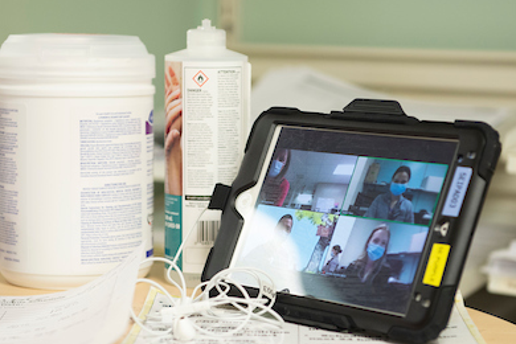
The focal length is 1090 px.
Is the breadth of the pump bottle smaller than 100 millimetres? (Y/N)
Y
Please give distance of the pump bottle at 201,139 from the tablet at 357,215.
Looks like 160 millimetres.
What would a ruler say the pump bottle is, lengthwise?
Roughly 214 millimetres.
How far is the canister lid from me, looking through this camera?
Around 880 millimetres.
